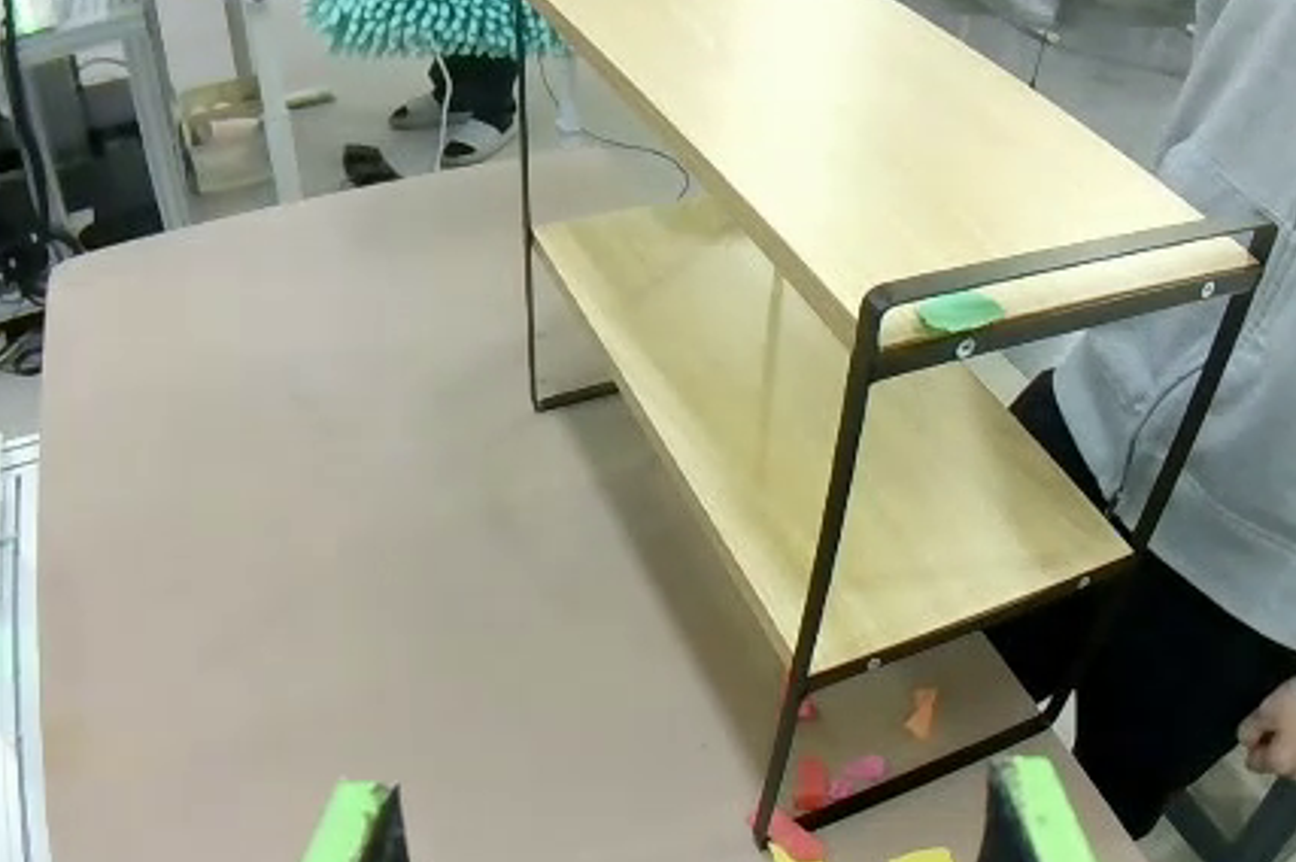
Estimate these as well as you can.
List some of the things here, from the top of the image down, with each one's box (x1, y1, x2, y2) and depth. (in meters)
- green paper piece: [917, 291, 1005, 334]; 0.353 m
- orange paper piece: [792, 759, 832, 810]; 0.612 m

